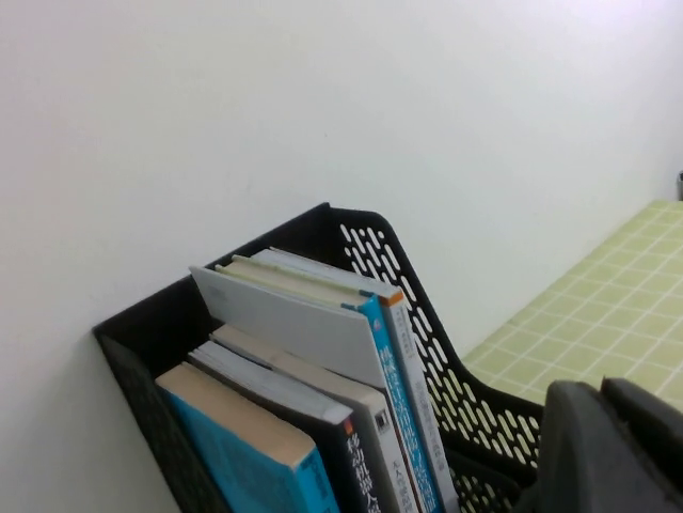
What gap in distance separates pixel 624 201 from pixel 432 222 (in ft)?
1.442

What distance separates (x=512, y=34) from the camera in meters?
0.783

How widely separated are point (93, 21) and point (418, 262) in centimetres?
41.1

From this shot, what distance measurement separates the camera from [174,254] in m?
0.541

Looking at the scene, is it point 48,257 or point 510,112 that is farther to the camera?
point 510,112

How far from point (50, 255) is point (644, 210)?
0.911 meters

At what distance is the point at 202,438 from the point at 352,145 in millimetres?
333

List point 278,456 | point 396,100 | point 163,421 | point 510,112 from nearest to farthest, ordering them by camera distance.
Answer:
point 278,456
point 163,421
point 396,100
point 510,112

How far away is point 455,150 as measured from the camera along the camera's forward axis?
74.7 cm

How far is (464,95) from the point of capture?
2.439 feet

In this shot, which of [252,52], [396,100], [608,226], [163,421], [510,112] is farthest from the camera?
[608,226]

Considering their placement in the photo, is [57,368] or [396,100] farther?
[396,100]

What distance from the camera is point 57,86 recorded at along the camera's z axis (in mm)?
465

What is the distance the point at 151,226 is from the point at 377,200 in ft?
0.815

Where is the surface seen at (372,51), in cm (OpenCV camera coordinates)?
(3.0, -21.0, 64.7)

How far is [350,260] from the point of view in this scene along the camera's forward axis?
25.35 inches

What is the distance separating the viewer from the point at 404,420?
1.451 feet

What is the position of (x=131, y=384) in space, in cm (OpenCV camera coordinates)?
(-15.9, 9.1, 49.1)

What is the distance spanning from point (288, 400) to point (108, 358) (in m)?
0.197

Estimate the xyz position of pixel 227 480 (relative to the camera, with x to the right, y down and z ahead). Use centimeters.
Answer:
(-7.6, 14.3, 43.0)

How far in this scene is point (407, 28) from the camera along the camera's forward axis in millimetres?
672

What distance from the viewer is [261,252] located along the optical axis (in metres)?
0.562
